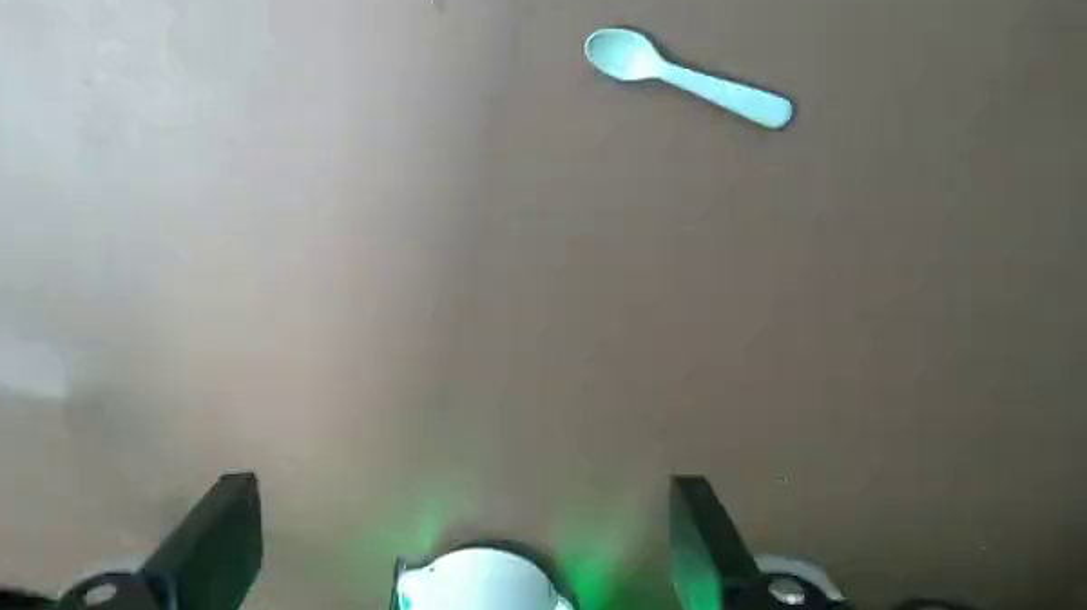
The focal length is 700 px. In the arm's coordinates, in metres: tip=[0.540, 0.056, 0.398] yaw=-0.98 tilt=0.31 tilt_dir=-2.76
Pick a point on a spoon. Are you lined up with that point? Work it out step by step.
Spoon: at (689, 84)
Spot straight below the gripper: (534, 95)
Gap right in the image ≈ 0.111 m
Gap up in the image ≈ 0.010 m
Image right, in the arm's axes = (cos(yaw), sin(yaw)) = (cos(-0.98), sin(-0.98)) = (0.557, -0.830)
Image up, in the arm's axes = (-sin(yaw), cos(yaw)) = (0.830, 0.557)
Move = gap right · image right + gap up · image up = 0.111 · (0.557, -0.830) + 0.010 · (0.830, 0.557) = (0.070, -0.087) m
New position = tip + move = (0.540, 0.056) + (0.070, -0.087) = (0.610, -0.031) m
Distance to move = √(0.070² + (-0.087)²) = 0.112 m
Lined up (within 0.02 m)? 0.112 ≥ 0.02, so no
